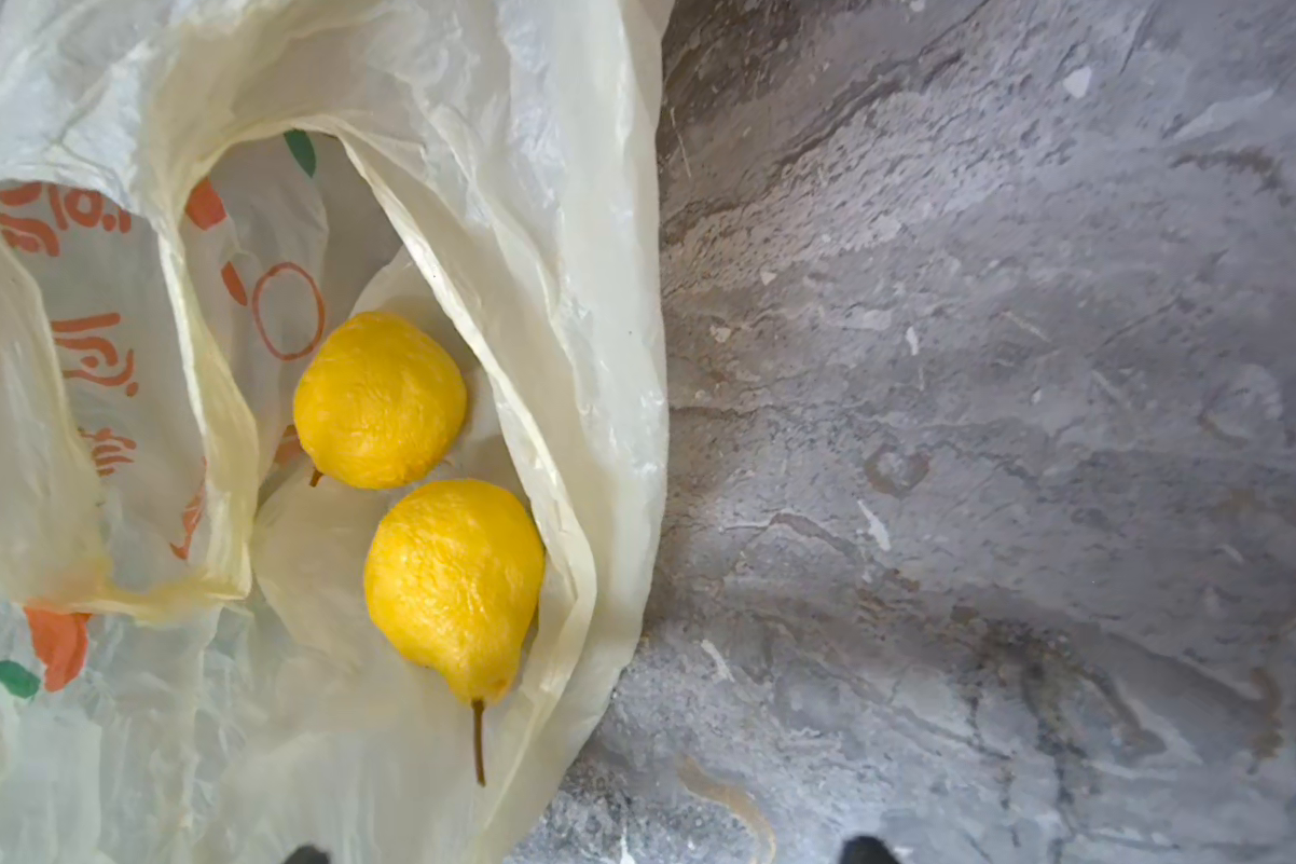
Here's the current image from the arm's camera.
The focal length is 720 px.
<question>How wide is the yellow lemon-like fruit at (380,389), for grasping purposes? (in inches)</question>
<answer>~2.0 in</answer>
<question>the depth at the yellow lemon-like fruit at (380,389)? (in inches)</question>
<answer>~9.1 in</answer>
